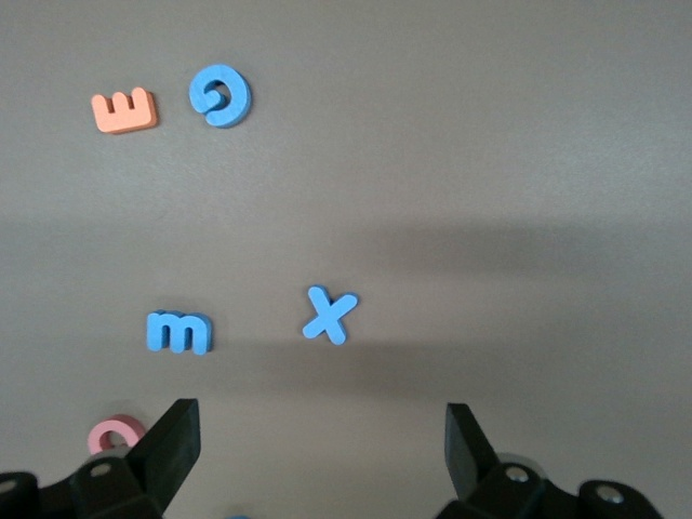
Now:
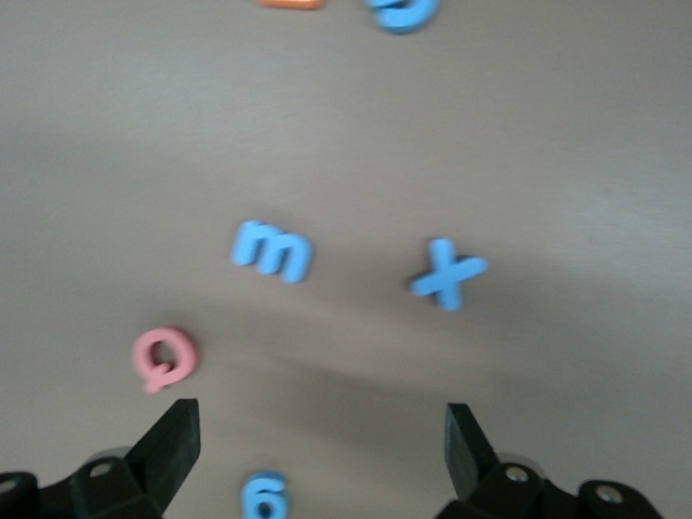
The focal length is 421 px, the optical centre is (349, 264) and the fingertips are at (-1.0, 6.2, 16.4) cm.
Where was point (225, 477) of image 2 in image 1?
out of view
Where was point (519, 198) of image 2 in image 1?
[371, 235]
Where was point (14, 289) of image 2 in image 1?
out of view
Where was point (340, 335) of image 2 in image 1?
[256, 387]
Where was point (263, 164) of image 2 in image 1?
[151, 262]
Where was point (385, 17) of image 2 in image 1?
[215, 118]
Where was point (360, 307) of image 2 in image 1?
[266, 359]
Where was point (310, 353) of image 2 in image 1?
[236, 408]
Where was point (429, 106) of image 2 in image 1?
[273, 179]
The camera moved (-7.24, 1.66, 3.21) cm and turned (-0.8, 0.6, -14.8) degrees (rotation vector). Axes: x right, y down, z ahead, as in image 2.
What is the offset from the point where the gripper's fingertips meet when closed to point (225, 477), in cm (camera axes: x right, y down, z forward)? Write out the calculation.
In image 1: out of view, so can't triangulate
Estimated depth ≈ 24.6 cm
Right of the camera ≈ -7.3 cm
Down from the camera ≈ 12.6 cm
From the fingertips = (right, down, depth) - fingertips = (-7.3, 12.6, 24.6) - (-1.0, 6.2, 16.4) = (-6.3, 6.4, 8.2) cm
Between the fingers? no
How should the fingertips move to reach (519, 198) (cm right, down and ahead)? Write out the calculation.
In image 1: (371, 235)
Lens distortion: small
Without the rotation = (371, 235) rotated by (0.8, -0.6, 14.8) degrees = (374, 235)
Disparity in x = 374 - 519 = -145 px
Pixels from centre = 374 - 349 = 25 px
Depth = (focal length × move right - pixels from centre × move ahead) / disparity = (421 × (-7.24) - 25 × 3.21) / (-145) = (-3048.04 - 80.25) / (-145) = -3128.29 / (-145) = 21.6 cm
Right of the camera = (x - centre x) × depth / focal length = (519 - 349) × 21.6 / 421 = 8.7 cm
Down from the camera = (y - centre y) × depth / focal length = (198 - 264) × 21.6 / 421 = -3.4 cm
From the fingertips = (right, down, depth) - fingertips = (8.7, -3.4, 21.6) - (-1.0, 6.2, 16.4) = (9.7, -9.6, 5.2) cm
Between the fingers? no
